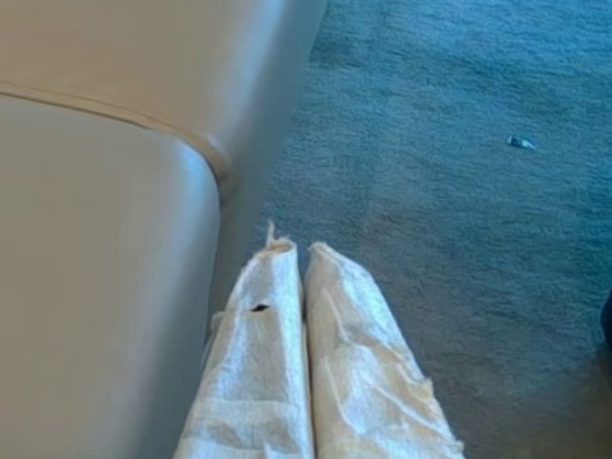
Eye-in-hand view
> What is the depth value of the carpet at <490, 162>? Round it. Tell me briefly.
The depth is 121 cm.
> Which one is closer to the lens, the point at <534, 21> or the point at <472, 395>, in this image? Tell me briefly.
I'd say the point at <472, 395>.
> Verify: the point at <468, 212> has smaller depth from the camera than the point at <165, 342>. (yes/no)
No
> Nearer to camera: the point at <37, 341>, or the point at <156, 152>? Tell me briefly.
It looks like the point at <37, 341> is nearer.
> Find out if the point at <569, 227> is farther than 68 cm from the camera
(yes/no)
Yes
